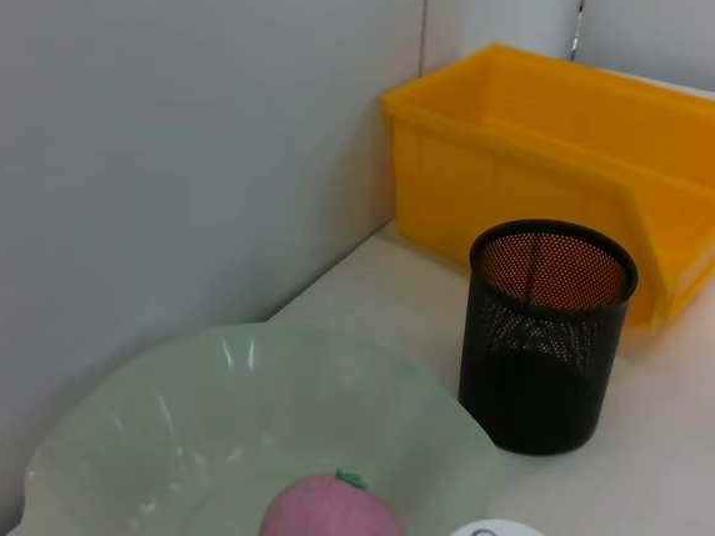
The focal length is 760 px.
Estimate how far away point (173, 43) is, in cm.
37.0
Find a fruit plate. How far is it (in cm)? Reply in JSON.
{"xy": [228, 417], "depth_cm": 42.0}
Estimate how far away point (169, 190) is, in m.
0.403
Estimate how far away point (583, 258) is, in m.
0.422
